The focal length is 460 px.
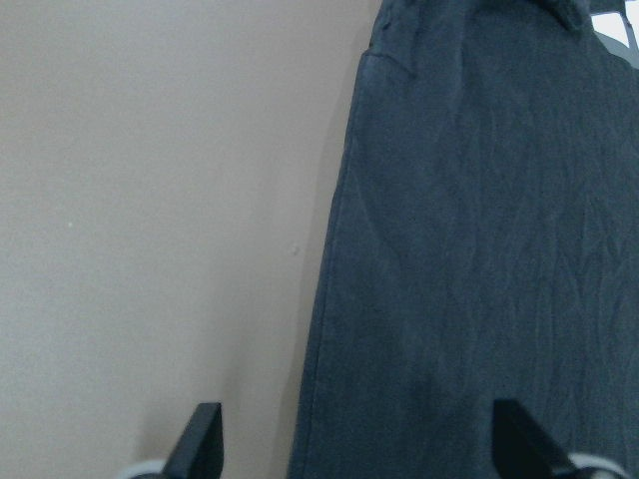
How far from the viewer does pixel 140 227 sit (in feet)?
0.708

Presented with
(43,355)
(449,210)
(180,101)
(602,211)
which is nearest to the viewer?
(43,355)

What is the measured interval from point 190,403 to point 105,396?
0.034m

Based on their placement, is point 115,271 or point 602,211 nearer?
point 115,271

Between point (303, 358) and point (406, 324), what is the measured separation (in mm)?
58

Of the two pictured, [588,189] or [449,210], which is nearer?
[449,210]

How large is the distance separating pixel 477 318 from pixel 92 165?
0.710 ft

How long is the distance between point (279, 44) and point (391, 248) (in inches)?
5.63

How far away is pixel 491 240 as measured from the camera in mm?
287

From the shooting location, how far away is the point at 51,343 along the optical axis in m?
0.187

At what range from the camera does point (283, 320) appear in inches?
8.91

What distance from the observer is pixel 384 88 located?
298 mm

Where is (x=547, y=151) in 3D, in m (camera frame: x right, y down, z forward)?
(0.165, -0.066, 0.336)

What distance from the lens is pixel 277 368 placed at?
0.712ft

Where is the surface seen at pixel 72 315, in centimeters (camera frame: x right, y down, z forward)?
(-10.3, 3.1, 19.3)

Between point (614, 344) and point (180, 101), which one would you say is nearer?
point (180, 101)

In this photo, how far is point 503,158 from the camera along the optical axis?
317mm

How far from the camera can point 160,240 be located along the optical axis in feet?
0.713

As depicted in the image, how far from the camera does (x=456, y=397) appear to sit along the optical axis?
0.778ft

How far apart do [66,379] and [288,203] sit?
0.428 ft

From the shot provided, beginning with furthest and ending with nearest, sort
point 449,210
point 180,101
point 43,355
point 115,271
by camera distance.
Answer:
point 449,210 > point 180,101 > point 115,271 > point 43,355

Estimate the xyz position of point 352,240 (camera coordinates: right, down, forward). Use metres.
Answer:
(0.018, -0.001, 0.250)
